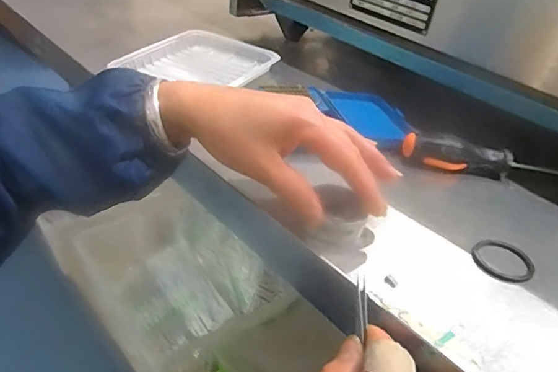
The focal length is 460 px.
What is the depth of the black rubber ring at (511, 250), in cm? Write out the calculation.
Opposite edges: (471, 248), (534, 274)
Real span ≈ 4.9 cm
Apparent span = √((534 − 471)² + (274 − 248)²) = 68 px
Distance from the camera = focal length × real span / apparent span = 460 × 4.9 / 68 = 33.1 cm
